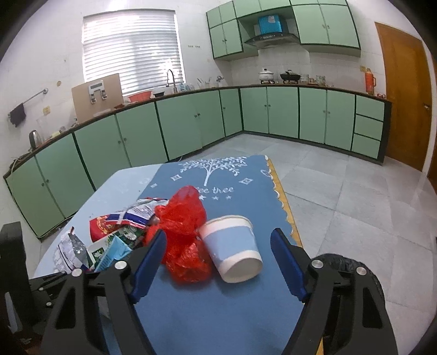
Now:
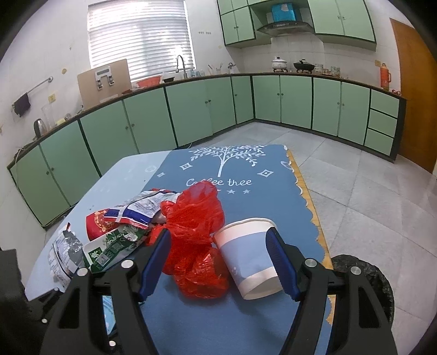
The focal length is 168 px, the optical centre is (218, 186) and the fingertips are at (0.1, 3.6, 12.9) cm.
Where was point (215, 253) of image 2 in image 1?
[199, 243]
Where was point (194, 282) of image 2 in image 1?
[182, 266]
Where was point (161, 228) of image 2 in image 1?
[155, 228]
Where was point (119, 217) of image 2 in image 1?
[120, 220]
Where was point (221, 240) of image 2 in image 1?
[204, 233]
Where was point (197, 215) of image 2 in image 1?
[184, 212]
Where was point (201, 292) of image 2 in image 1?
[188, 276]
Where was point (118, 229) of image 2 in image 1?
[118, 230]
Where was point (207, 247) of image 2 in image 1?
[192, 238]
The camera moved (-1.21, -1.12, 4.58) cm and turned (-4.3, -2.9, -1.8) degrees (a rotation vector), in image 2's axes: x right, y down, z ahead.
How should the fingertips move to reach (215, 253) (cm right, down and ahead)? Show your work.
In image 1: (199, 243)
Lens distortion: small
Corrected for the turn = (199, 243) rotated by (4.3, 2.9, 1.8) degrees = (206, 229)
Shift in y = 229 - 253 = -24 px
Pixels from centre = 229 - 186 = 43 px
Depth = (focal length * move down - pixels from centre * move ahead) / shift = (168 * (-1.12) - 43 * 4.58) / (-24) = (-188.16 - 196.94) / (-24) = -385.1 / (-24) = 16.0 cm
Right of the camera ~ -0.3 cm
Down from the camera ~ 6.7 cm
Offset = (right, down, depth) - fingertips = (-0.3, 6.7, 16.0) - (0.1, 3.6, 12.9) = (-0.4, 3.1, 3.1) cm
Between the fingers? no
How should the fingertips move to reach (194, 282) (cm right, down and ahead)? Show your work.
In image 1: (182, 266)
Lens distortion: large, but it mostly cancels out here
Corrected for the turn = (182, 266) rotated by (4.3, 2.9, 1.8) degrees = (190, 249)
Shift in y = 249 - 282 = -33 px
Pixels from centre = 249 - 186 = 63 px
Depth = (focal length * move down - pixels from centre * move ahead) / shift = (168 * (-1.12) - 63 * 4.58) / (-33) = (-188.16 - 288.54) / (-33) = -476.7 / (-33) = 14.4 cm
Right of the camera ~ -2.4 cm
Down from the camera ~ 9.4 cm
Offset = (right, down, depth) - fingertips = (-2.4, 9.4, 14.4) - (0.1, 3.6, 12.9) = (-2.5, 5.8, 1.5) cm
Between the fingers? no
